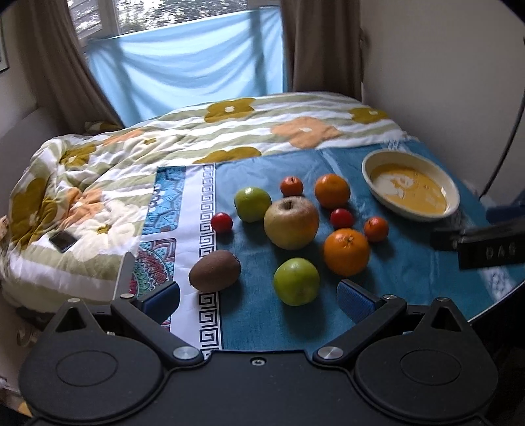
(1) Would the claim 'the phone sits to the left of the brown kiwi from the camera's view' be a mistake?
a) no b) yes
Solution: a)
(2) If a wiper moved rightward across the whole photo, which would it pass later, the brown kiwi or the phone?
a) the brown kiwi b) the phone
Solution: a)
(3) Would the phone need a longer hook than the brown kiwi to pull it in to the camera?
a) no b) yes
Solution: b)
